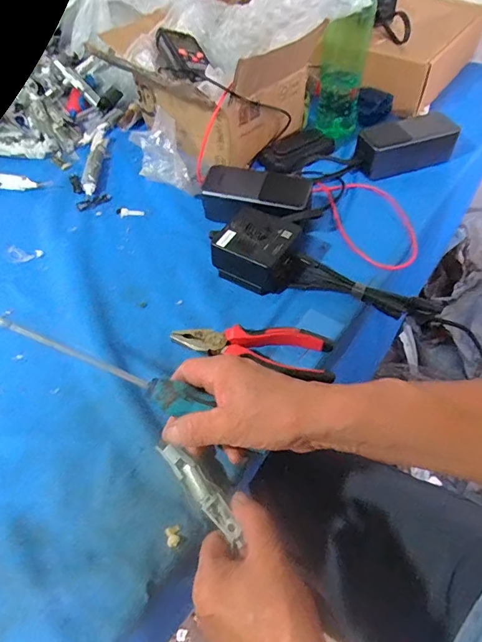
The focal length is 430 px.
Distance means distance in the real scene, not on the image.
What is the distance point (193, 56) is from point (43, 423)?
20.08 inches

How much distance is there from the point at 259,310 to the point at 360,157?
0.27m

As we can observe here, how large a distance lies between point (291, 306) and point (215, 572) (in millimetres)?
254

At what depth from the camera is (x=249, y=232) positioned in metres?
0.47

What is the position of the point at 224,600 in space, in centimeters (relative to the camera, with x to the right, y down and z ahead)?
(-1.1, 18.5, 28.6)

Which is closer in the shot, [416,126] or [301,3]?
[301,3]

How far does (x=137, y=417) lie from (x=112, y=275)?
19.0 cm

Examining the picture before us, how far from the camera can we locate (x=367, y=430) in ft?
0.98

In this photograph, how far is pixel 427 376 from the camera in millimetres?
977

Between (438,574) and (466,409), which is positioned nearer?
(466,409)

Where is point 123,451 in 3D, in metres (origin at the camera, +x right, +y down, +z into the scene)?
(-0.101, 0.113, 0.374)

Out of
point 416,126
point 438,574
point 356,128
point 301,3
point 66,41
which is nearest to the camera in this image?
point 438,574

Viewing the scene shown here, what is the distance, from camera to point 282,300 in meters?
0.46

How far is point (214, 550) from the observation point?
0.32 meters

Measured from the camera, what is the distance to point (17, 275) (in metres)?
0.51

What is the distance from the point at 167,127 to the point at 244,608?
570mm

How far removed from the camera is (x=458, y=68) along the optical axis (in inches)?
30.78

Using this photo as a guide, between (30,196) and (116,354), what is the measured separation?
1.031 feet

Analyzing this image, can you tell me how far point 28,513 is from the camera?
34.8 cm

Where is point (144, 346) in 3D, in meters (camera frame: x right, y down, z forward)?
(-0.097, 0.025, 0.432)

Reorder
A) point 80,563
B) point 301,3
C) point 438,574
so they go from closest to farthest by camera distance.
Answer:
point 80,563
point 438,574
point 301,3

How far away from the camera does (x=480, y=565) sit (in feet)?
1.38
